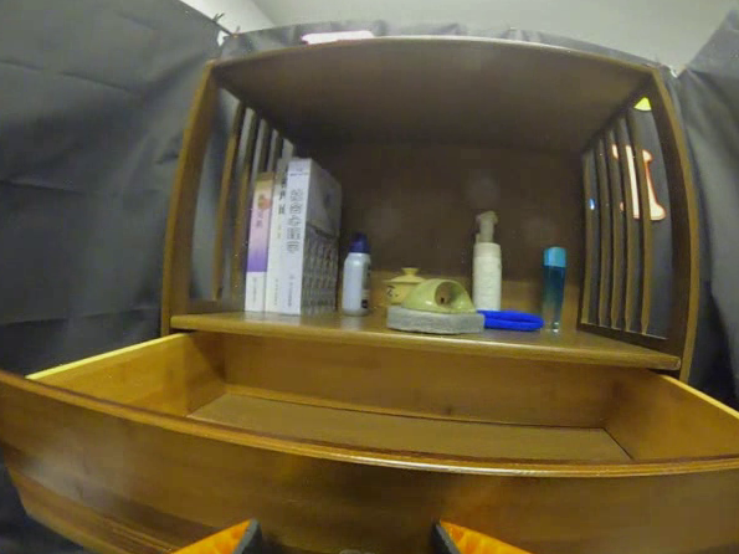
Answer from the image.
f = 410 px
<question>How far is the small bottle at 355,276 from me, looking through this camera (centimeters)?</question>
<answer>59</answer>
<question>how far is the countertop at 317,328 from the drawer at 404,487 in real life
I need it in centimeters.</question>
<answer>26</answer>
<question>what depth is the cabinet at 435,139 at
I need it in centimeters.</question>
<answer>70</answer>
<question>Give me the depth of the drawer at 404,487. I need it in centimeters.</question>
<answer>12</answer>
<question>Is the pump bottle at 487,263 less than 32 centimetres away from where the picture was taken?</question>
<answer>no</answer>
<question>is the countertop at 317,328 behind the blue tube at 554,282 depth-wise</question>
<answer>no</answer>
